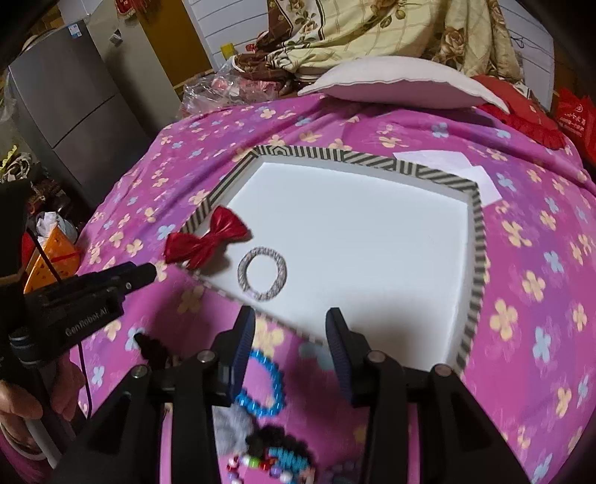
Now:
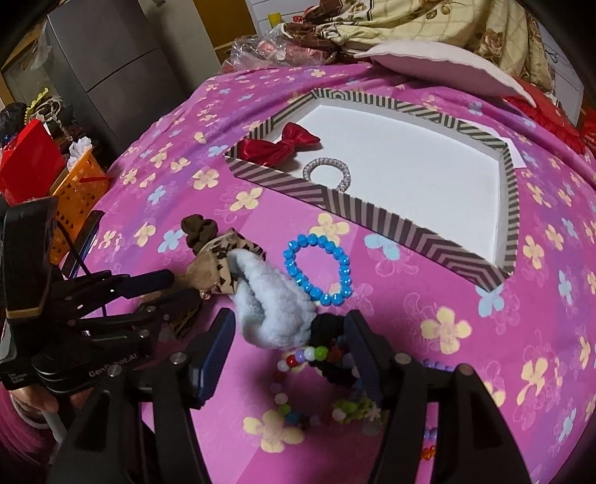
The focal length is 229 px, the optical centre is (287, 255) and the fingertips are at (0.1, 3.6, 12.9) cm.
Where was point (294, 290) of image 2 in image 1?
[227, 414]
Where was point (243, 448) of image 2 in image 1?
out of view
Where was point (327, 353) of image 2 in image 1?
[258, 464]
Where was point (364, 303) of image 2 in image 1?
[297, 414]
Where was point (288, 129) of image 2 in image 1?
[216, 217]
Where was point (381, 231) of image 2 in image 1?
[314, 343]
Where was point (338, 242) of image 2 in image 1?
[273, 354]
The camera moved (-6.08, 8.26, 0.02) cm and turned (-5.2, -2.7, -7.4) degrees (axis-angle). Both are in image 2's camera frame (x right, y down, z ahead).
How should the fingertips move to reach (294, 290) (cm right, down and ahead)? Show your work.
In image 1: (227, 414)
Lens distortion: too large to triangulate
Depth by eye ~ 15.5 cm
Right of the camera = (x - centre x) * depth / focal length = (294 - 287) * 15.5 / 229 = 0.5 cm
Down from the camera = (y - centre y) * depth / focal length = (290 - 255) * 15.5 / 229 = 2.4 cm
From the fingertips = (right, down, depth) - fingertips = (0.5, 2.4, 15.5) - (0.1, 3.6, 12.9) = (0.4, -1.2, 2.6) cm
Between the fingers? no
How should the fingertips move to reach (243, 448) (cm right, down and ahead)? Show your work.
In image 1: out of view, so can't triangulate
Depth by eye ~ 12.9 cm
Right of the camera ~ -3.4 cm
Down from the camera ~ 15.3 cm
From the fingertips = (right, down, depth) - fingertips = (-3.4, 15.3, 12.9) - (0.1, 3.6, 12.9) = (-3.5, 11.7, 0.0) cm
Between the fingers? no
